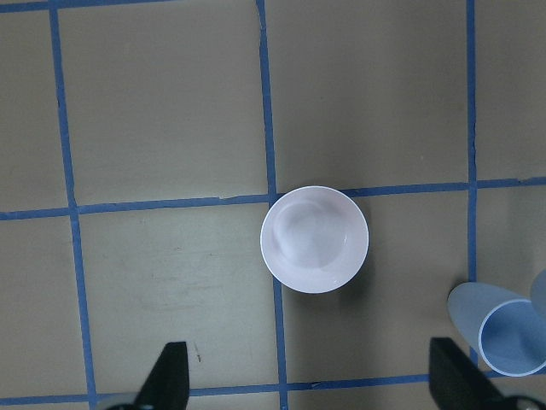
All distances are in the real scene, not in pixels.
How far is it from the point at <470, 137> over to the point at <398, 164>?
My estimate is 9.0 cm.
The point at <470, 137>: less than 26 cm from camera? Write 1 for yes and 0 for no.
0
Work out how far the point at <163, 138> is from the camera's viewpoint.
Depth: 47.4 cm.
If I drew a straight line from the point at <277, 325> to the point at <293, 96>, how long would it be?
Best guess: 28.2 cm.
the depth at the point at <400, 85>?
The point at <400, 85> sits about 46.7 cm away.
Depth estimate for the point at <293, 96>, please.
It's 46.8 cm away.
